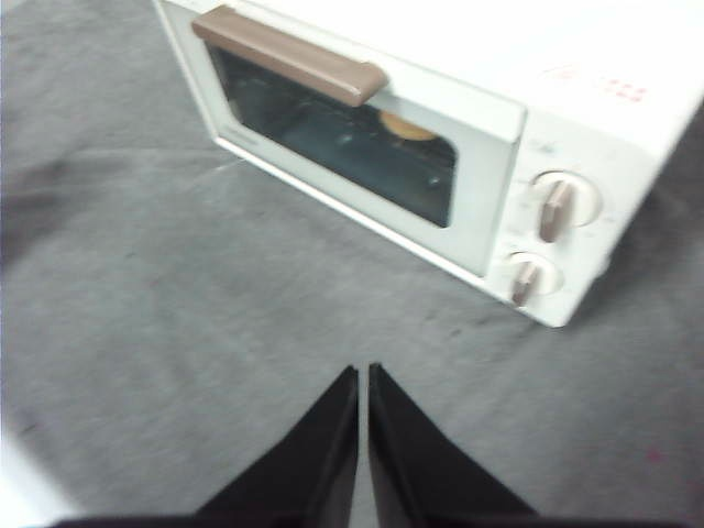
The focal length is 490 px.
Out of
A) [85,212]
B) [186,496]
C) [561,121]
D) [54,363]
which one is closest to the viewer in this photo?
[561,121]

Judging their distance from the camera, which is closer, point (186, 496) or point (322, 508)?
point (322, 508)

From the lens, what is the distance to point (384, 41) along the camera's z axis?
0.272 metres

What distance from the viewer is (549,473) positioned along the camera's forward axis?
0.335 m

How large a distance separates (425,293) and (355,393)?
0.311 m

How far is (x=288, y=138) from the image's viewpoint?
1.583 feet

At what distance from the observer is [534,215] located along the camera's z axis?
0.943ft

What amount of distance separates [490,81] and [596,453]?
10.14 inches

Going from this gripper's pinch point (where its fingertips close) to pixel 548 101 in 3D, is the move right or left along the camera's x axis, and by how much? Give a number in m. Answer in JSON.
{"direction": "right", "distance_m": 0.087}

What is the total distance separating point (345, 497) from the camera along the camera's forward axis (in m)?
0.100

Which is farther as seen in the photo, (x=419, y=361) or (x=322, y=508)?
(x=419, y=361)

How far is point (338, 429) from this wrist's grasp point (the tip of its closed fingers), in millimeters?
35

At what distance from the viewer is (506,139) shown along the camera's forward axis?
0.260m

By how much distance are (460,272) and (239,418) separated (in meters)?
0.202

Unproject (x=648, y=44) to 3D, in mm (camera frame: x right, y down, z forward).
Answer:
(144, -109, 249)

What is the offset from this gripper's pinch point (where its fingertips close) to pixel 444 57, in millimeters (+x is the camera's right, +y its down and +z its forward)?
(43, -136, 135)

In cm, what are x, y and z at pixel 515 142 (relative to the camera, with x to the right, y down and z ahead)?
(8.1, -6.3, 25.9)

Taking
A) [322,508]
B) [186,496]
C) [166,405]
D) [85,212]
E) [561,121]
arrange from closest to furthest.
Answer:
[322,508]
[561,121]
[186,496]
[166,405]
[85,212]

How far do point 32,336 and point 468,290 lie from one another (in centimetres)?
37.0

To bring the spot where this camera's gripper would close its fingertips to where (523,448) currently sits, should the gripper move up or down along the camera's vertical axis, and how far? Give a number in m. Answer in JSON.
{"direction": "down", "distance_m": 0.099}

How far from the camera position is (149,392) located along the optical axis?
1.273 feet

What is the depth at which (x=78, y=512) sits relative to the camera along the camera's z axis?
1.122 ft

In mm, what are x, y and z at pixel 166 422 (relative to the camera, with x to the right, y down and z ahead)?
(-145, 120, 373)

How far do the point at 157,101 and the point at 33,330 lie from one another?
0.296m

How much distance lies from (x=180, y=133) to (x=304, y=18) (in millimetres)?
306

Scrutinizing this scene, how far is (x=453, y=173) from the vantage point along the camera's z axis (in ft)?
1.052

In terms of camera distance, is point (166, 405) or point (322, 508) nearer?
point (322, 508)
